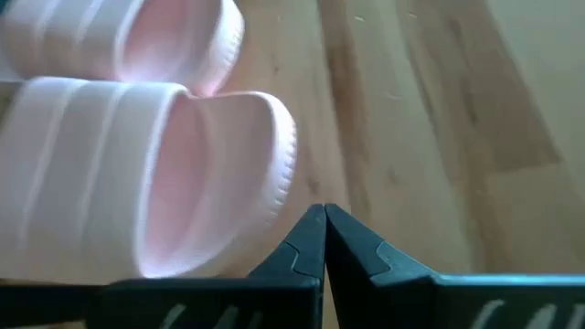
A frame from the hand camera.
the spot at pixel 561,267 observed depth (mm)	108
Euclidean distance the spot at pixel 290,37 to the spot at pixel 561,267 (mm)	179
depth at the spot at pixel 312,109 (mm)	166
